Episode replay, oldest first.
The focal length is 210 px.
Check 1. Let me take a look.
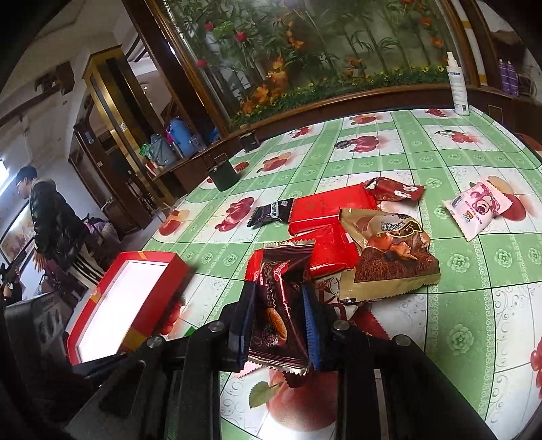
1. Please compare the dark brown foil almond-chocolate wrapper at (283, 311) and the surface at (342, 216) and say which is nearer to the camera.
dark brown foil almond-chocolate wrapper at (283, 311)
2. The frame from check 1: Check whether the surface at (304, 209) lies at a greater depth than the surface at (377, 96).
No.
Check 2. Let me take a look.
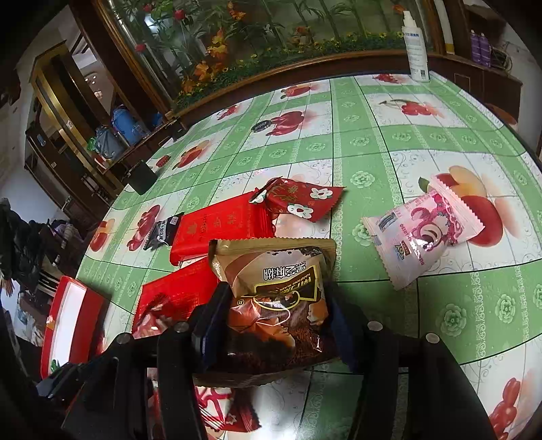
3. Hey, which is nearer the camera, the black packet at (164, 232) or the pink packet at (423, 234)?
pink packet
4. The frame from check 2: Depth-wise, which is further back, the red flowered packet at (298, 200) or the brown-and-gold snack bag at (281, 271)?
red flowered packet
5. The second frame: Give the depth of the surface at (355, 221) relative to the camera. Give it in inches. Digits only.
6.0
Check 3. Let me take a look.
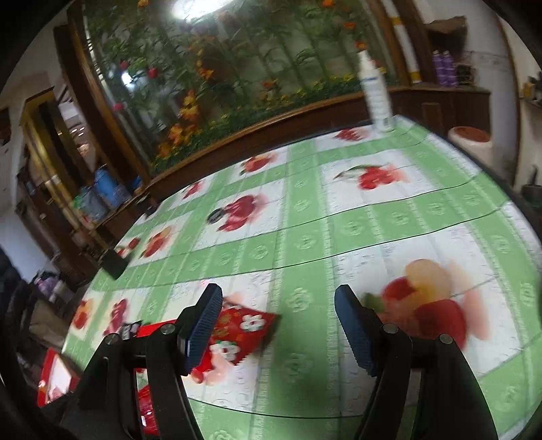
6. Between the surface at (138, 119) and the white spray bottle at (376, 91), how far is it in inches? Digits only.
57.2
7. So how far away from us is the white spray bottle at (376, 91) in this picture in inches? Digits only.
11.7
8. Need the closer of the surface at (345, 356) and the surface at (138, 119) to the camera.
surface at (345, 356)
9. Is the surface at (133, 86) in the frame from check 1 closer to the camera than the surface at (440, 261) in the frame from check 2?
No.
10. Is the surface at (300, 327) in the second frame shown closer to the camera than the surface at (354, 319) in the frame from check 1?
Yes.
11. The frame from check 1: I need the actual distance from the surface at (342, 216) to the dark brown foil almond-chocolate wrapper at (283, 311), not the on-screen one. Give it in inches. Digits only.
4.3
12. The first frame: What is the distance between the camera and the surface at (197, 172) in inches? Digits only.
62.5
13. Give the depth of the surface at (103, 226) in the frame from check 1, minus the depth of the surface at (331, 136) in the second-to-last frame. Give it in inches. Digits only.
88.3
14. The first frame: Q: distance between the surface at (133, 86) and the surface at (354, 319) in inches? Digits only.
107.9
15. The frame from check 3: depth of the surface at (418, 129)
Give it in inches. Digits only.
11.2
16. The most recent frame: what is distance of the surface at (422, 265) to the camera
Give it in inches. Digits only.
5.4
